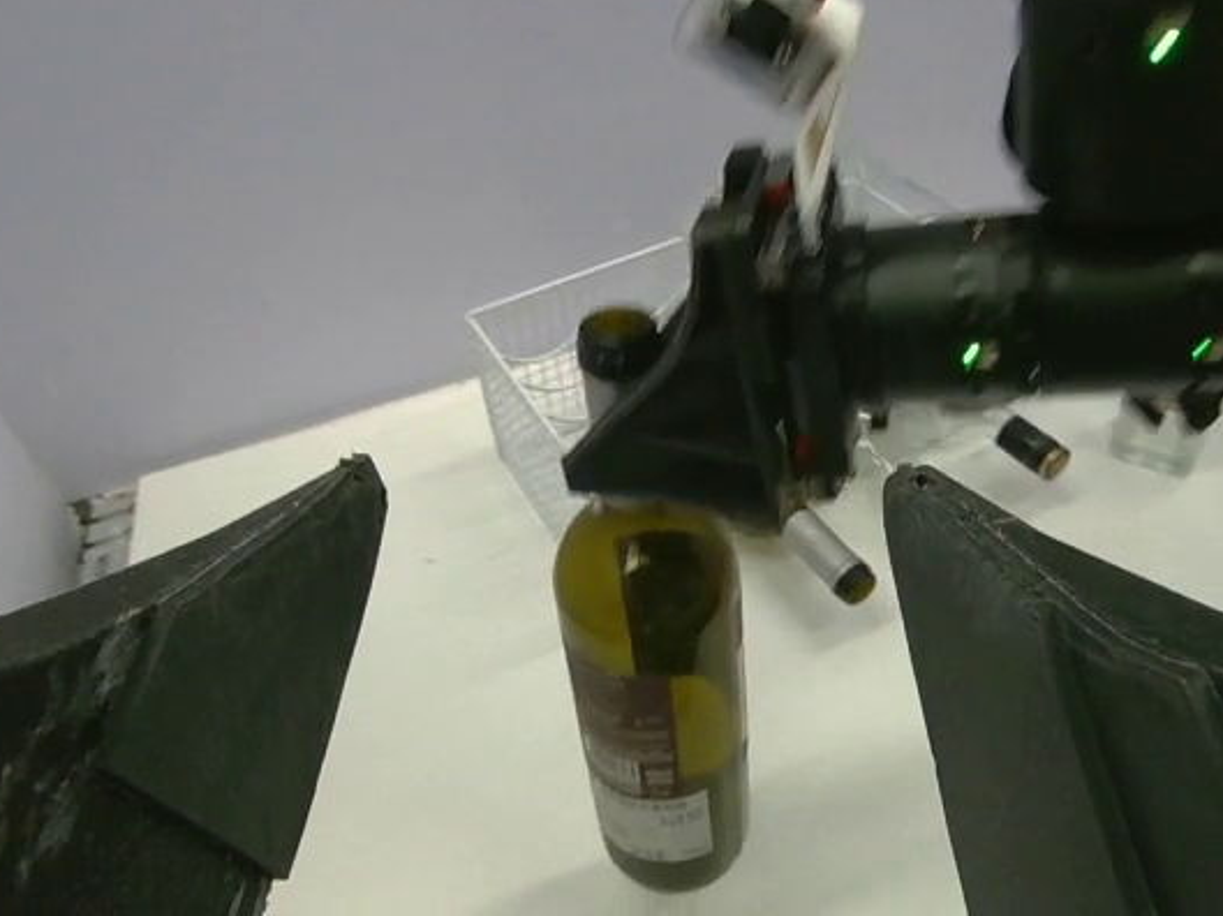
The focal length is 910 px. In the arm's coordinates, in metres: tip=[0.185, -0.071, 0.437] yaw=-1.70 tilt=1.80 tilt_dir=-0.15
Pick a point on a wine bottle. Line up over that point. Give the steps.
Wine bottle: at (646, 570)
Where the gripper would land: below the image
Gap right in the image: about -0.013 m
Gap up in the image: about 0.112 m
Image right, in the arm's axes = (cos(yaw), sin(yaw)) = (cos(-1.70), sin(-1.70)) = (-0.129, -0.992)
Image up, in the arm's axes = (-sin(yaw), cos(yaw)) = (0.992, -0.129)
Move = gap right * image right + gap up * image up = -0.013 * (-0.129, -0.992) + 0.112 * (0.992, -0.129) = (0.113, -0.002) m
Goal = tip + move = (0.185, -0.071) + (0.113, -0.002) = (0.298, -0.073) m
Distance to move = sqrt(0.113^2 + (-0.002)^2) = 0.113 m
Lined up already (within 0.02 m)? 0.113 >= 0.02, so no
